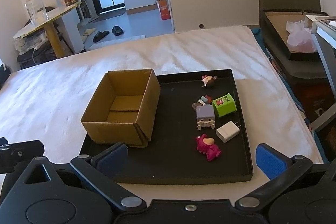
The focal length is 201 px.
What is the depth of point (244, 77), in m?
0.65
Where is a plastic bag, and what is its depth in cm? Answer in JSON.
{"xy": [292, 40], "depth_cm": 72.3}
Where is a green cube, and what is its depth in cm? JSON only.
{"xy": [224, 104], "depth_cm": 50.3}
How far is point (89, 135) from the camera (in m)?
0.49
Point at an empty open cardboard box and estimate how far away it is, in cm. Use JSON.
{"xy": [122, 114], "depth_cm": 56.8}
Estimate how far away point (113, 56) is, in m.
0.89
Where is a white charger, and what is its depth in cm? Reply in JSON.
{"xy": [227, 132], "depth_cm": 47.6}
